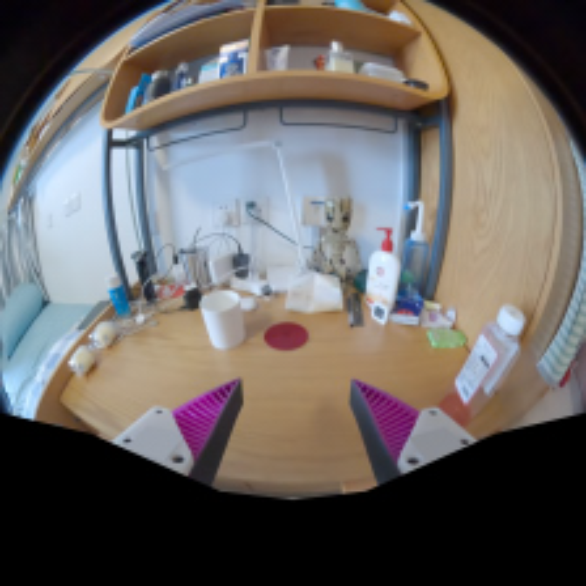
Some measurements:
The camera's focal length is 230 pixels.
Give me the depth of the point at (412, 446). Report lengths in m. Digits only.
0.068

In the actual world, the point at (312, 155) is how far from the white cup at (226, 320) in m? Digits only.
0.494

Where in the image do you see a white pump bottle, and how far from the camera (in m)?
(385, 273), 0.460 m

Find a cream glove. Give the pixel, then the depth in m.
Cream glove not found.

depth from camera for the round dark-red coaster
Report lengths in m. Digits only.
0.448

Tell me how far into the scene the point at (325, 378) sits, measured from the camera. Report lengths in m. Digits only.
0.352

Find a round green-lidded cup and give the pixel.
Not in view.

